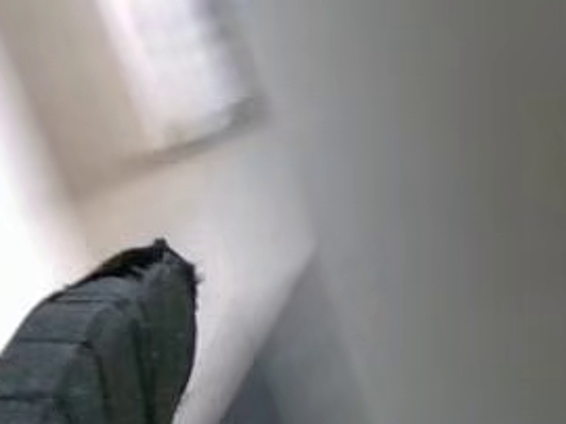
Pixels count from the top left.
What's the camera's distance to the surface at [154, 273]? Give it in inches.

3.7

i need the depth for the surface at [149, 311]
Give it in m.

0.088

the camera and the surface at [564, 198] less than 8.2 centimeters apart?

Yes

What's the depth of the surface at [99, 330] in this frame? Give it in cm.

8.0

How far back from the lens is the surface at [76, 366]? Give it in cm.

7.5

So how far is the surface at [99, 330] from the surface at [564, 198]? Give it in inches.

2.0

